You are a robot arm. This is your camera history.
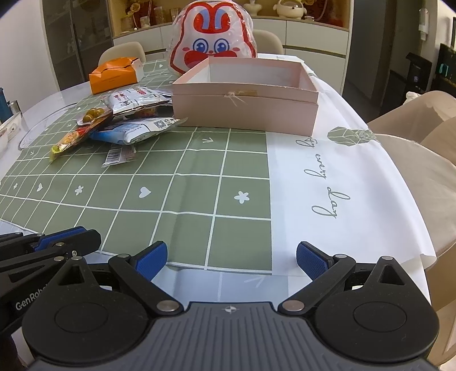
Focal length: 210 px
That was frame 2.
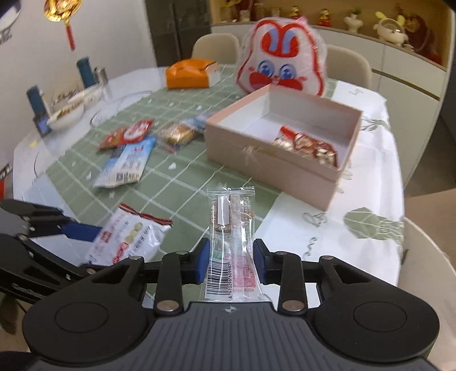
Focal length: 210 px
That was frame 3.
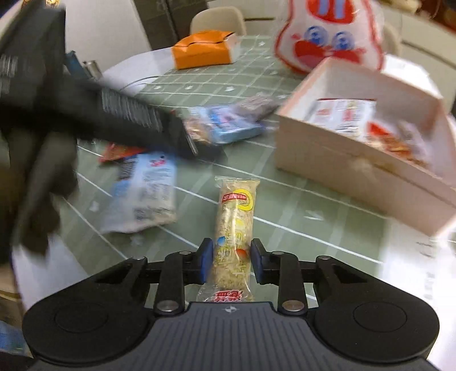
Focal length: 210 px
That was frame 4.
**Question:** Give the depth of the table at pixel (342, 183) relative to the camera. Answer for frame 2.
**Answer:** 20.9cm

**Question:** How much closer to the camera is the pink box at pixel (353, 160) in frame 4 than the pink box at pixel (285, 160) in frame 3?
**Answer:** 8.8cm

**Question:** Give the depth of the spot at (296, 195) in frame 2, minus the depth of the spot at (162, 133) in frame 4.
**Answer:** 8.3cm

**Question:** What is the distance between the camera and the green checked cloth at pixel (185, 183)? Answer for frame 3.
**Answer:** 30.4cm

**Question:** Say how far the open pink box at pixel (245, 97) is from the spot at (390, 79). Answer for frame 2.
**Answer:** 231.0cm

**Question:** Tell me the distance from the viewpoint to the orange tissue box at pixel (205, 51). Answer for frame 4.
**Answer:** 42.6cm

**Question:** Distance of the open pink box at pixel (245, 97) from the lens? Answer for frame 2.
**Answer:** 25.1cm

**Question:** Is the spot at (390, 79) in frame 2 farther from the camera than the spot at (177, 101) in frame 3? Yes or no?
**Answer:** Yes

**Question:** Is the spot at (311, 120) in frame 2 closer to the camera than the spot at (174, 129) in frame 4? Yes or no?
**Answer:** No

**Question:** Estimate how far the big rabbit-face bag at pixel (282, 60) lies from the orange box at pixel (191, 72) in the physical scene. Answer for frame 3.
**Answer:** 30.5cm

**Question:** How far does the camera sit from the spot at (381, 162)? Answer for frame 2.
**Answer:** 21.8cm

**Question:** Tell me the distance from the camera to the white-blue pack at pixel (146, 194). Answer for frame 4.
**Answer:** 21.7cm

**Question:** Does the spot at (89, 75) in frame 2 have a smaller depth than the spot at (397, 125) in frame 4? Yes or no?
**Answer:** No

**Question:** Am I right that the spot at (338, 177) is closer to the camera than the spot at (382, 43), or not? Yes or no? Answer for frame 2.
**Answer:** Yes

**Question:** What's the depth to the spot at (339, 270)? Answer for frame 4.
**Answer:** 7.5cm

